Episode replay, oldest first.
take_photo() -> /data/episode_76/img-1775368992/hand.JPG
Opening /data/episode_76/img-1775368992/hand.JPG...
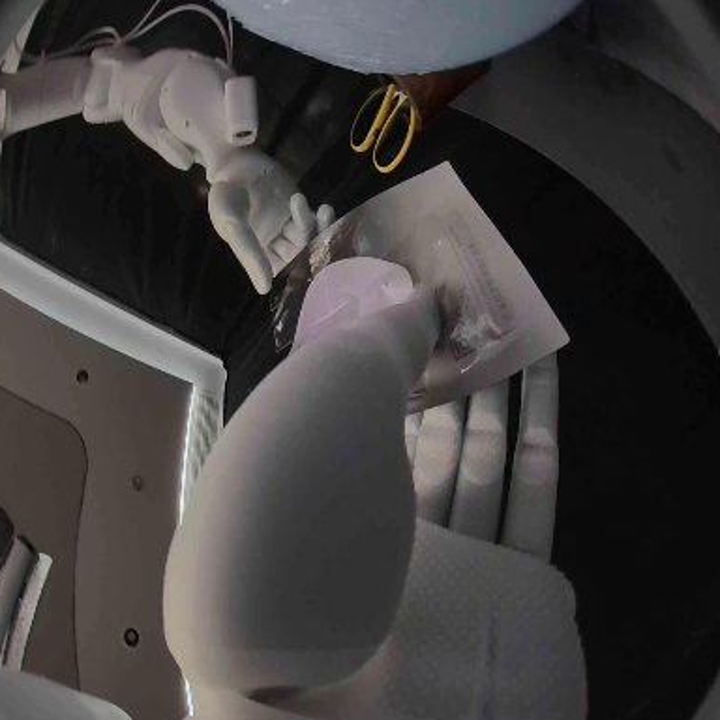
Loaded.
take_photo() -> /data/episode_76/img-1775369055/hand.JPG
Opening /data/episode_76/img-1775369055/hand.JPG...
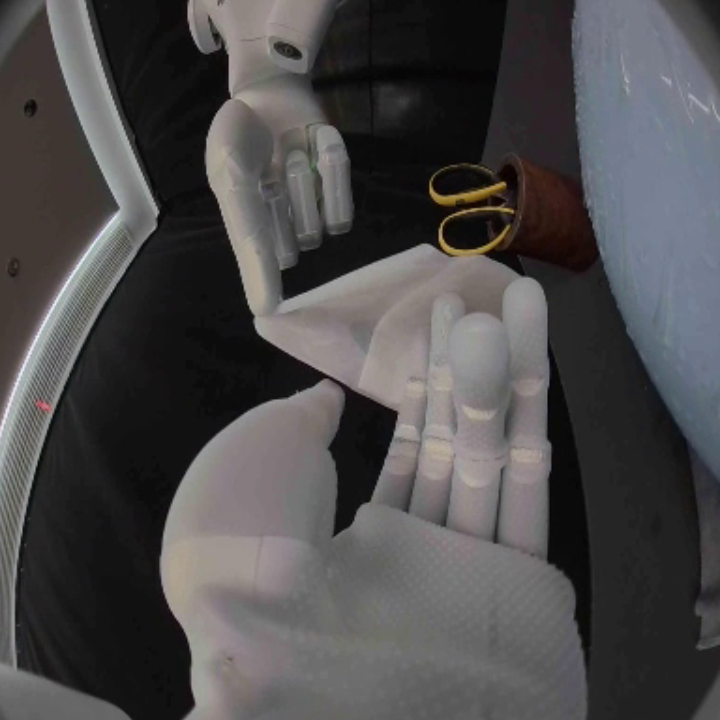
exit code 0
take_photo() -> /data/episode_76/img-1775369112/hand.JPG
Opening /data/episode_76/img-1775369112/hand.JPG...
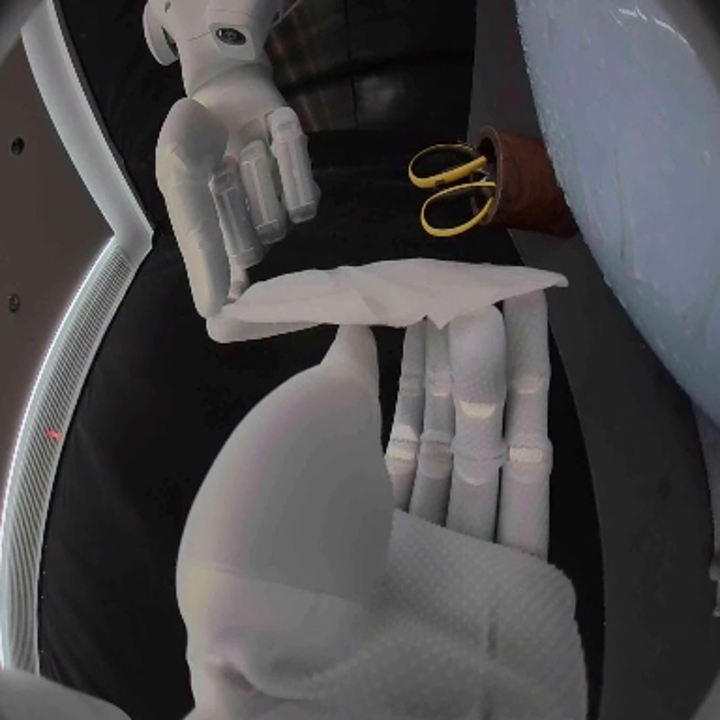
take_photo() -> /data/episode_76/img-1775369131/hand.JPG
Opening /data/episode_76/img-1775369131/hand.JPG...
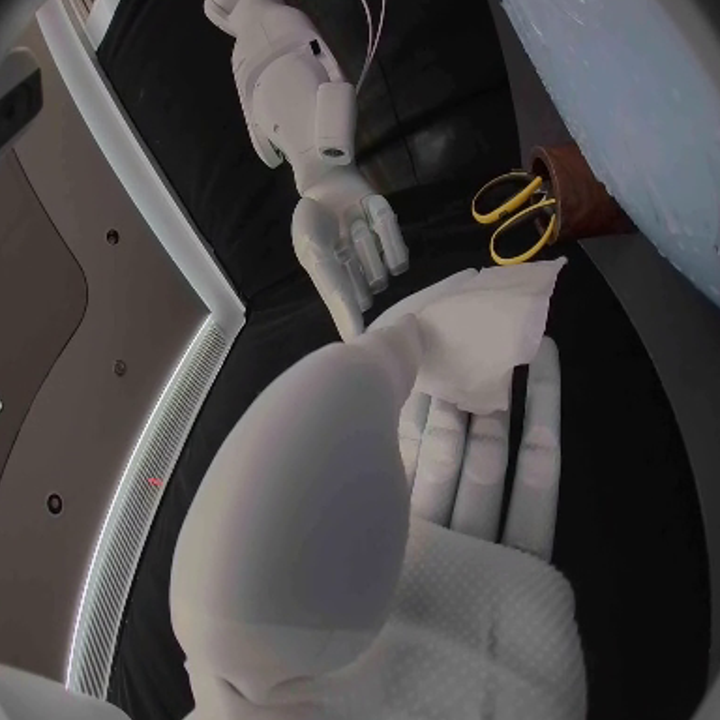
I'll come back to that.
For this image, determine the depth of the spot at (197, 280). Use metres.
The camera is 1.263m from the spot at (197, 280).
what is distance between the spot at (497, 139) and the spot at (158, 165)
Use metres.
About 1.693m apart.
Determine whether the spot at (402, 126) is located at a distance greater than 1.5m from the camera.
no
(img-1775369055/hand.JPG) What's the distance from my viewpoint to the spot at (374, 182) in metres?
About 0.990m.
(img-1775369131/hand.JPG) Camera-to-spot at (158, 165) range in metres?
Around 1.011m.
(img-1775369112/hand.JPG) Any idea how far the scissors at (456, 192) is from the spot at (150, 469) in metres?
I get 0.908m.
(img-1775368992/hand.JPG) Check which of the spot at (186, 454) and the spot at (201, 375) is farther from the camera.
The farther one is the spot at (201, 375).
